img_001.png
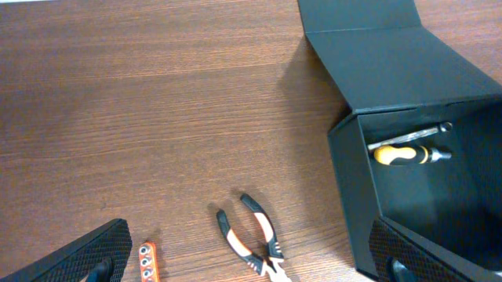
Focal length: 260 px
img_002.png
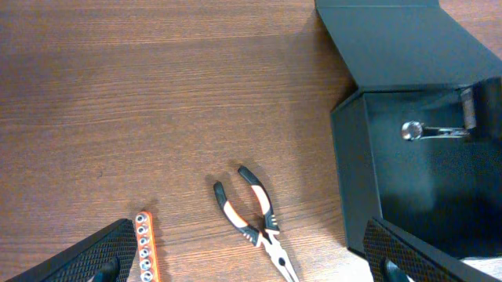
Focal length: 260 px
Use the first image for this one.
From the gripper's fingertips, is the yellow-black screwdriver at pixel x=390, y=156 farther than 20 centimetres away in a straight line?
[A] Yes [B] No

A

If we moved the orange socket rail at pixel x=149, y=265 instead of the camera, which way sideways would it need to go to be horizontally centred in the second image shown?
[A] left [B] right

B

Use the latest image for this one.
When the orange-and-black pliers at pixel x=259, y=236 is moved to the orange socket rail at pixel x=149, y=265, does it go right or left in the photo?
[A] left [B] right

A

